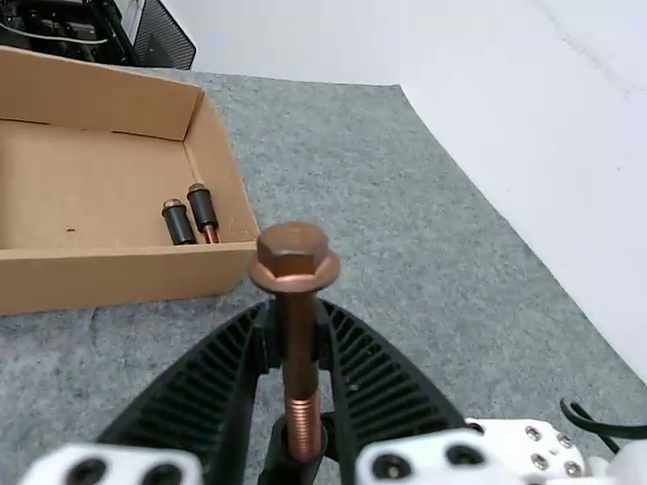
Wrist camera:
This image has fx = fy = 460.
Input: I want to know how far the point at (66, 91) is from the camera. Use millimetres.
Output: 403 millimetres
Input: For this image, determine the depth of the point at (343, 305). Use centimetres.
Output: 42.5 centimetres
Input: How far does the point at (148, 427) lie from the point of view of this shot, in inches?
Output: 3.3 inches
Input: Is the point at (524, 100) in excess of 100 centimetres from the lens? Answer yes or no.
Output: no
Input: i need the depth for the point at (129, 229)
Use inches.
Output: 15.5 inches
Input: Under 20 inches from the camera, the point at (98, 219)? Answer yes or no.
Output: yes
